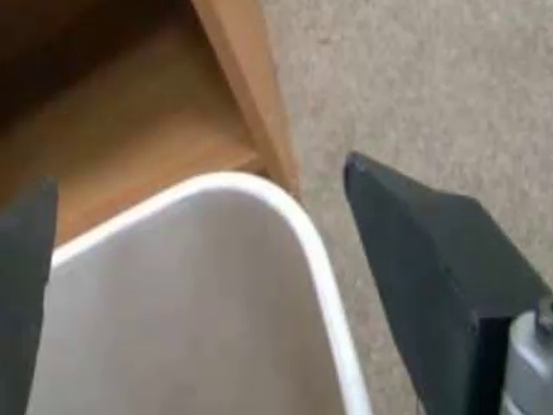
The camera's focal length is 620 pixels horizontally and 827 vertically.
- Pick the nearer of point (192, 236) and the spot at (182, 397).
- Point (192, 236)
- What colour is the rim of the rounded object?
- White
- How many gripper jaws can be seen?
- Two
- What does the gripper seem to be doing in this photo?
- It seems to be moving over or towards the rounded object with a pale rim.
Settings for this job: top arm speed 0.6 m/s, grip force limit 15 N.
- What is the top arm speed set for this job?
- 0.6 m/s
